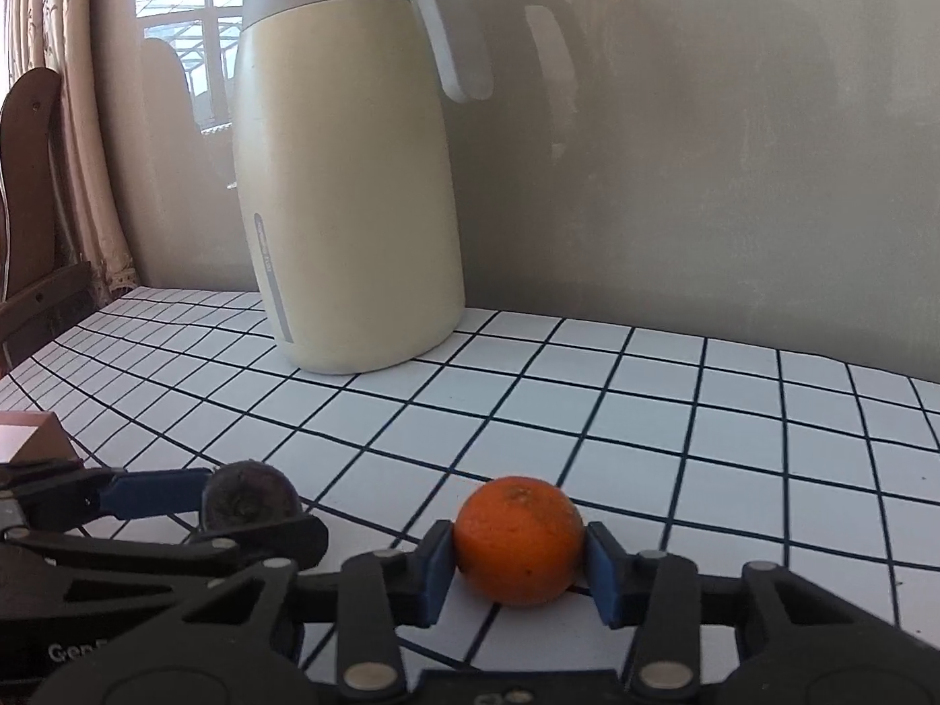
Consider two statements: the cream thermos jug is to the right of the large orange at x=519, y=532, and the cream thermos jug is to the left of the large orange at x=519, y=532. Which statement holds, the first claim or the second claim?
the second claim
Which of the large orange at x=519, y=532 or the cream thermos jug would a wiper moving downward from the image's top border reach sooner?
the cream thermos jug
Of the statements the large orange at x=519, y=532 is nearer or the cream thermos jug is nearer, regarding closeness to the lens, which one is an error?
the cream thermos jug is nearer
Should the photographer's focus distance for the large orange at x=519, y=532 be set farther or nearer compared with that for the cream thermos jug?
nearer
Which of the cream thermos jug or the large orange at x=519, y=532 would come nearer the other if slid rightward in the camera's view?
the cream thermos jug
